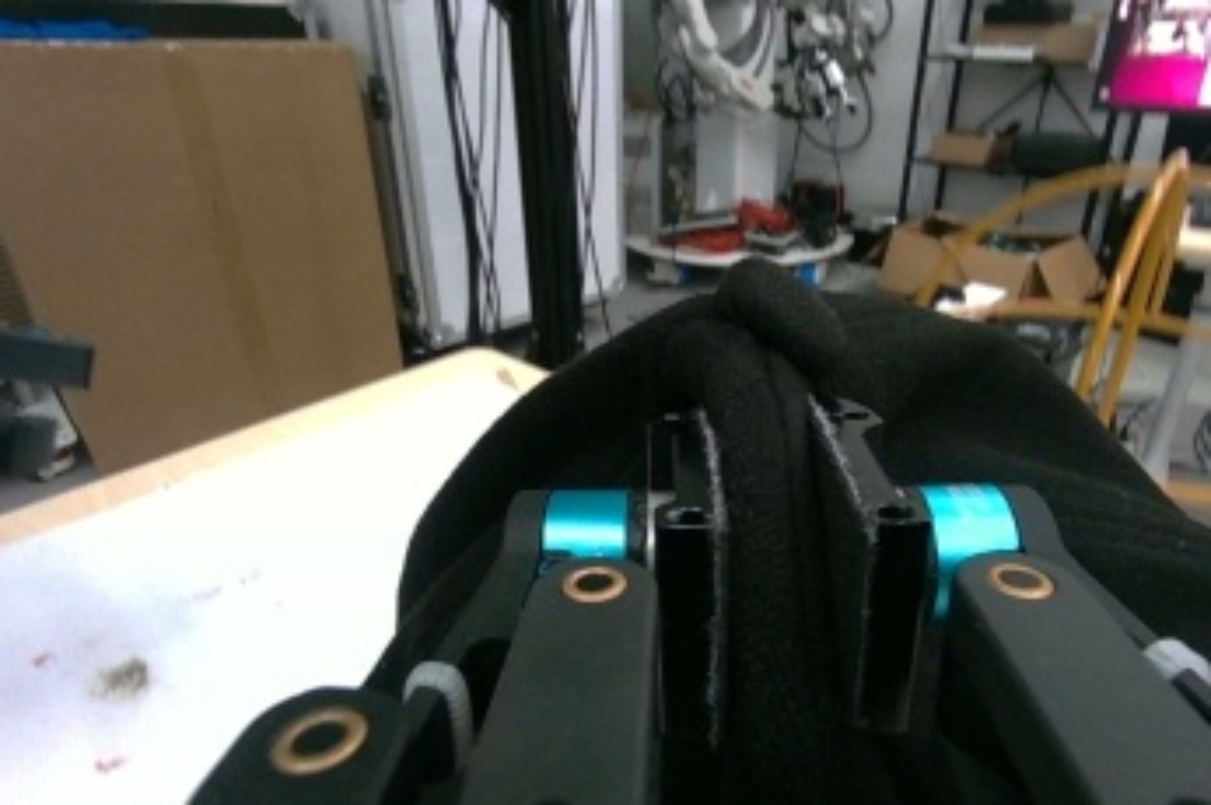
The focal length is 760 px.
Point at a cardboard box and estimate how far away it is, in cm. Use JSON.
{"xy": [1051, 271], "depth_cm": 237.3}
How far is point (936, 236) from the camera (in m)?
2.651
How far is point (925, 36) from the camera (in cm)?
288.0
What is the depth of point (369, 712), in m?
0.056
